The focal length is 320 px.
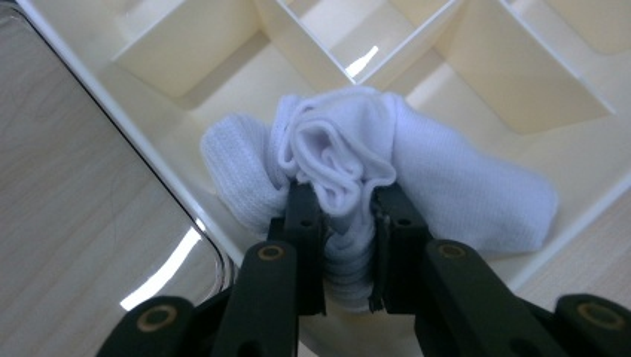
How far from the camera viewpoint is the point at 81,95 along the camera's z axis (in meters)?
0.162

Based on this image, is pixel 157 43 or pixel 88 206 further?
pixel 88 206

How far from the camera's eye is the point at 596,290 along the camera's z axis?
0.501ft

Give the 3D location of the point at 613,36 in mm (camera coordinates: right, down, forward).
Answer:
(134, -64, 145)

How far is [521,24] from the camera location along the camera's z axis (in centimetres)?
11.0

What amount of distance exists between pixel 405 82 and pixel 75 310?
19.6cm

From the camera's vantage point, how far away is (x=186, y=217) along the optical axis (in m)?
0.158

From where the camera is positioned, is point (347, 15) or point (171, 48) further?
point (347, 15)

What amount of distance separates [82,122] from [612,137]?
0.219 meters

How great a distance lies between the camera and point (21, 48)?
16.3cm

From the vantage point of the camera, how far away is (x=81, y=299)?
0.157 metres

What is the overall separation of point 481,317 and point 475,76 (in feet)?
0.416

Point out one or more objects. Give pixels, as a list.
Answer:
- bunched white knitted sock (372, 171)

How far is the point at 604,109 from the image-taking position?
0.108 m

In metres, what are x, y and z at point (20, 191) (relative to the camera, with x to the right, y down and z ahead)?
(-0.148, 0.006, 0.160)

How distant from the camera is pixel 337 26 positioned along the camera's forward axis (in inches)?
6.22

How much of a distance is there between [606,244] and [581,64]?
0.288 ft
